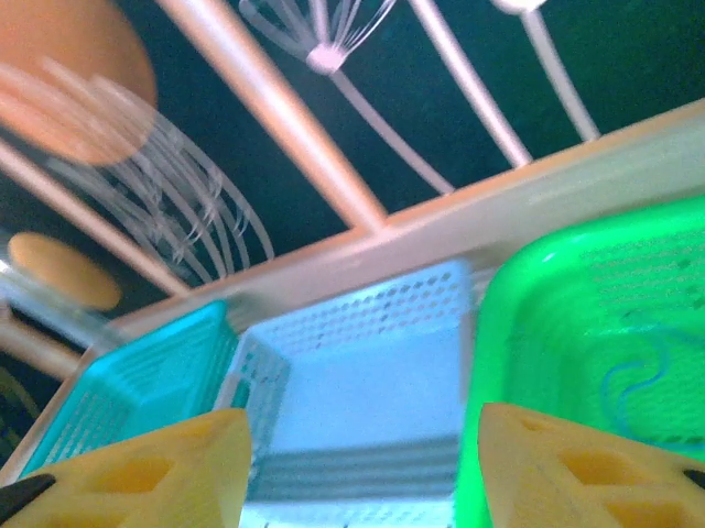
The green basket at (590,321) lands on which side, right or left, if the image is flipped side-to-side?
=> left
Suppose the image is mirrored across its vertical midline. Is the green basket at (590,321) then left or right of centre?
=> left
